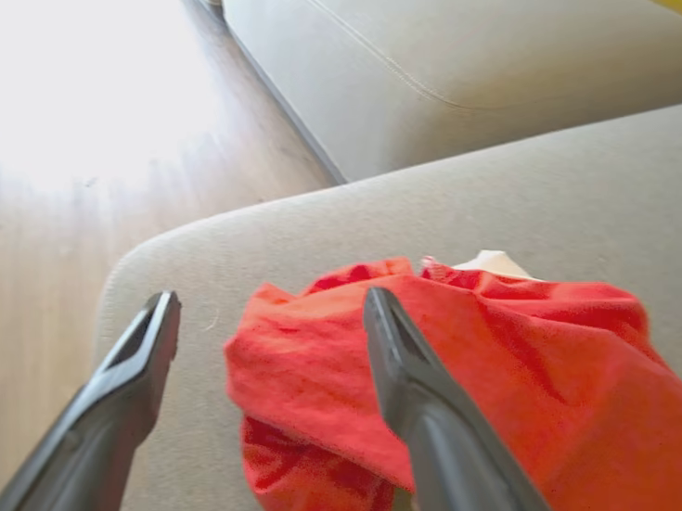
deeper object, the spot at pixel (20,57) vs the seat at (601,200): spot at pixel (20,57)
the seat at (601,200) ↔ the spot at pixel (20,57) distance (cm): 167.0
the spot at pixel (334,78) observed depth (cm): 79.1
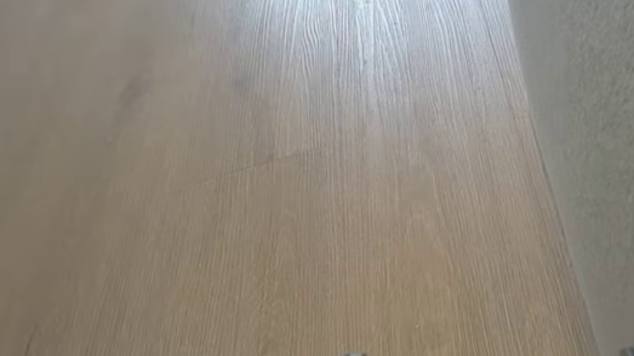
deeper object, the spot at pixel (406,58) vs the spot at pixel (284,240): spot at pixel (406,58)
the spot at pixel (95,202) ↔ the spot at pixel (115,17) distance (cm): 41.0
the spot at pixel (583,76) observed depth (cm): 18.9
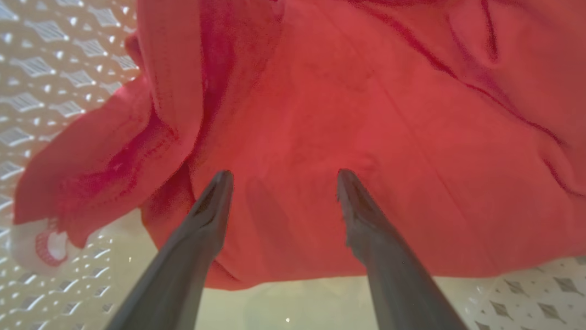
deeper object, the spot at pixel (4,288) vs the spot at pixel (76,312): spot at pixel (76,312)
the spot at pixel (4,288) ↔ the spot at pixel (76,312) distance (cm): 4.1
the spot at pixel (265,145) observed depth (cm): 12.6
